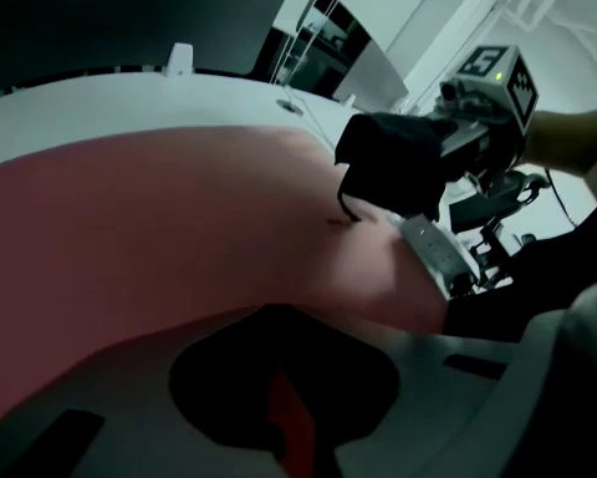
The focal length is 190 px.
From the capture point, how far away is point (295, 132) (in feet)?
0.912

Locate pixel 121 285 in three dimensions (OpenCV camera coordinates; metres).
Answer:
(-0.098, 0.029, 0.078)

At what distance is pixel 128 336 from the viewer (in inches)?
2.99

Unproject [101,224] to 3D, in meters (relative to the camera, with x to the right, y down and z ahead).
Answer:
(-0.125, -0.005, 0.082)

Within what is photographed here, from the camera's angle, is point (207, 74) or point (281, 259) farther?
point (207, 74)

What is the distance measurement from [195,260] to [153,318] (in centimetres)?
4.4

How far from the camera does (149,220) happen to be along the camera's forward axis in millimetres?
103

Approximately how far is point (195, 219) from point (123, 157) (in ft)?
0.291

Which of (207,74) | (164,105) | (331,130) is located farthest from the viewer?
(331,130)

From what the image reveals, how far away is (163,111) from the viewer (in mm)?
156

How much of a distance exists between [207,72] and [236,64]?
6.1cm

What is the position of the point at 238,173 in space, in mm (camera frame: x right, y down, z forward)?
(-58, -63, 167)

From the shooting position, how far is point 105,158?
9.7 cm

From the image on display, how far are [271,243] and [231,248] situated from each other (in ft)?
0.109

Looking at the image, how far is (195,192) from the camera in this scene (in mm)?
133

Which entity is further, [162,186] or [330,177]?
[330,177]

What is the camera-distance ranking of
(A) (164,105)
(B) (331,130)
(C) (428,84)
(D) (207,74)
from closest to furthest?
(A) (164,105)
(D) (207,74)
(B) (331,130)
(C) (428,84)

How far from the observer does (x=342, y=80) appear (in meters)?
0.484

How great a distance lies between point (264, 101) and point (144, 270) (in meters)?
0.347

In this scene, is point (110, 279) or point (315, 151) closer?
point (110, 279)

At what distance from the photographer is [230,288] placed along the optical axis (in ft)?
0.403

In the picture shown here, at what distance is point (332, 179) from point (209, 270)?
202 millimetres

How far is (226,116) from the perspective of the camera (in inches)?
8.31
